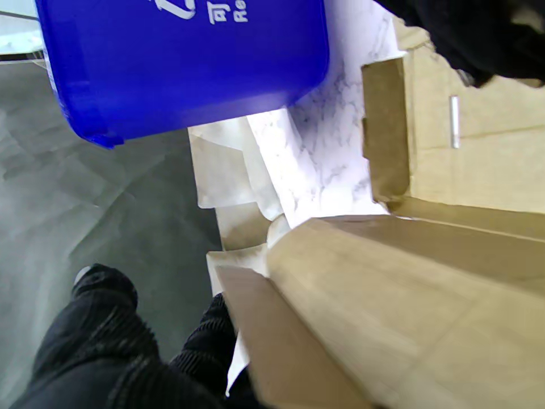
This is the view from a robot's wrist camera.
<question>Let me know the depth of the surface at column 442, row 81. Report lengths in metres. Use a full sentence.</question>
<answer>The surface at column 442, row 81 sits 0.194 m from the camera.</answer>
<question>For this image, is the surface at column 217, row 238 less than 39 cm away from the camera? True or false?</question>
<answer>false</answer>
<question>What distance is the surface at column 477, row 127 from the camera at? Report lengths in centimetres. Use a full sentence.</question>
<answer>The surface at column 477, row 127 appears at a camera distance of 17.9 cm.</answer>
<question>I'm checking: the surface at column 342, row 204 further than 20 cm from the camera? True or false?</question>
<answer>true</answer>
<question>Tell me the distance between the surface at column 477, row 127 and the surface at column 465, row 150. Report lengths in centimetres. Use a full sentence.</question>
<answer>The actual distance between the surface at column 477, row 127 and the surface at column 465, row 150 is close to 1.4 cm.</answer>
